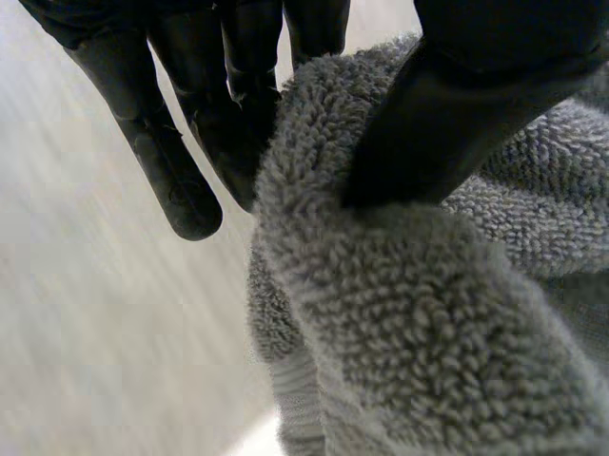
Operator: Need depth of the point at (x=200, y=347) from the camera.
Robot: 0.530 m
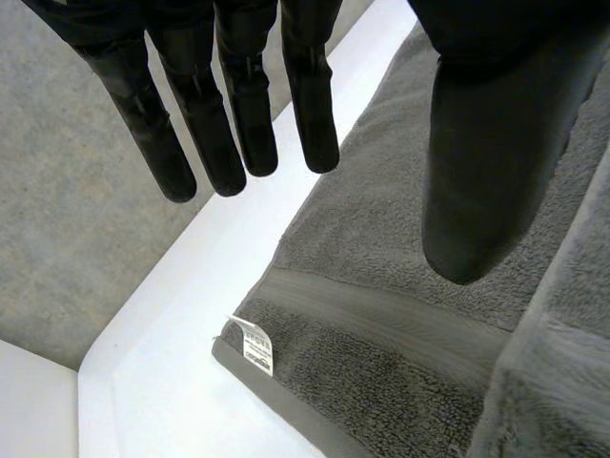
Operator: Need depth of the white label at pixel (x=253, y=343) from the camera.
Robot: 0.324 m
